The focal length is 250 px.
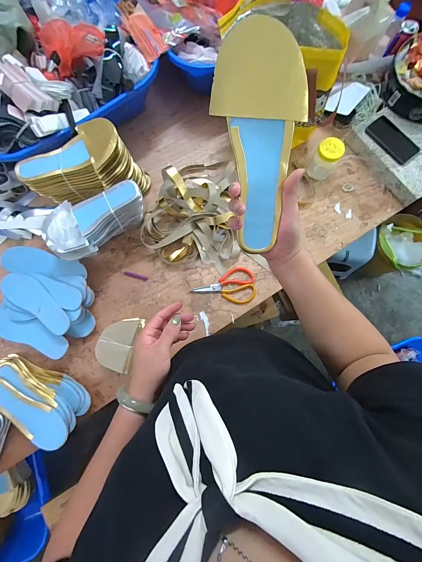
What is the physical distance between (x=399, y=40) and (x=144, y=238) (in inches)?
40.72

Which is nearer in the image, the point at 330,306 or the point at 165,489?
the point at 165,489

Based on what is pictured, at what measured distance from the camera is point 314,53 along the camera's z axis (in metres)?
0.569

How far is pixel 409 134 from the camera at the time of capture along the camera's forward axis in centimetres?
77.7

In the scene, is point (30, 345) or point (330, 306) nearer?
point (330, 306)

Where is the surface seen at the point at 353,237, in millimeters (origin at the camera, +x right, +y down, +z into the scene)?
(447, -137, 776)

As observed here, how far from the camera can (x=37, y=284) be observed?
666 millimetres

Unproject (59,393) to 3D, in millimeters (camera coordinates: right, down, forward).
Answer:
(-391, 292, 642)

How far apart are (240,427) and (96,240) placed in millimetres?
603

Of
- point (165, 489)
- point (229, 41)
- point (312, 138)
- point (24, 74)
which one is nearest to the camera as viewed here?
point (165, 489)

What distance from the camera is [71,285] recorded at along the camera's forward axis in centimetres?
65.1

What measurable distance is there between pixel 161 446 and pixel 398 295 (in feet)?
5.421

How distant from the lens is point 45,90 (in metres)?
0.643

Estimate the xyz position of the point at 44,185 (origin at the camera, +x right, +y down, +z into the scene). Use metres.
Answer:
(-0.445, -0.255, 0.662)

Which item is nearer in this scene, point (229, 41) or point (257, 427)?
point (257, 427)

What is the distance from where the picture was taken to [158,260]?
773 millimetres

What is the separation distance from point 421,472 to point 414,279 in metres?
1.690

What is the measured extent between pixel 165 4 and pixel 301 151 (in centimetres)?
58.4

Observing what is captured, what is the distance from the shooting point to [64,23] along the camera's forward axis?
669mm

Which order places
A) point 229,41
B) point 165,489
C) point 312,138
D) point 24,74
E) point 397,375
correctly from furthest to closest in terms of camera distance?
point 312,138 → point 24,74 → point 229,41 → point 397,375 → point 165,489

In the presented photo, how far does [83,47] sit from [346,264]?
50.52 inches

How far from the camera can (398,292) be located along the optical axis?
143.0cm

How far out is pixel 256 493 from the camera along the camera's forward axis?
166 mm
